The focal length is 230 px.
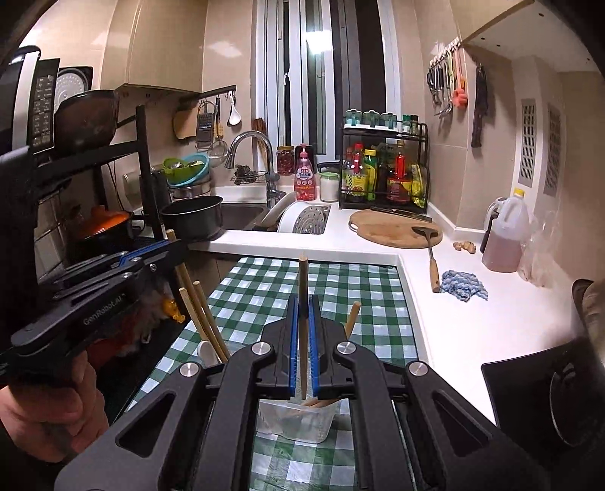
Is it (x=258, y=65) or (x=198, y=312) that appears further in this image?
(x=258, y=65)

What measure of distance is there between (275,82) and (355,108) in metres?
0.48

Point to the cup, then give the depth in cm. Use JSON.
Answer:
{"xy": [299, 419], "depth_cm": 21.3}

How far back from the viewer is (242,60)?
3.007 feet

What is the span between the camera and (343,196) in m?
1.01

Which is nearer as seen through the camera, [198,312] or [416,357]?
[198,312]

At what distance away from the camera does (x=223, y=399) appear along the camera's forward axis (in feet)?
0.18

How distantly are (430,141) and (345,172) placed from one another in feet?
1.41

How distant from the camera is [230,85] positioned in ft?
3.24

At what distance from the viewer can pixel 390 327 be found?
1.455ft

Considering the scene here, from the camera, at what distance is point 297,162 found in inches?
42.63

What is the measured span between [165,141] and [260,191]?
662 mm

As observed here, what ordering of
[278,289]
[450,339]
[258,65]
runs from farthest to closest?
[258,65] → [278,289] → [450,339]

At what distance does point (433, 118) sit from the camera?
778mm

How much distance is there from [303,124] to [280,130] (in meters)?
0.15

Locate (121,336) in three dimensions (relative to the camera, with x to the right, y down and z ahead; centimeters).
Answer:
(-64.2, 31.6, 59.0)

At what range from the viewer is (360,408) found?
0.05 metres

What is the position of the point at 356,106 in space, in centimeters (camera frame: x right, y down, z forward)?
(27.8, -73.1, 102.5)
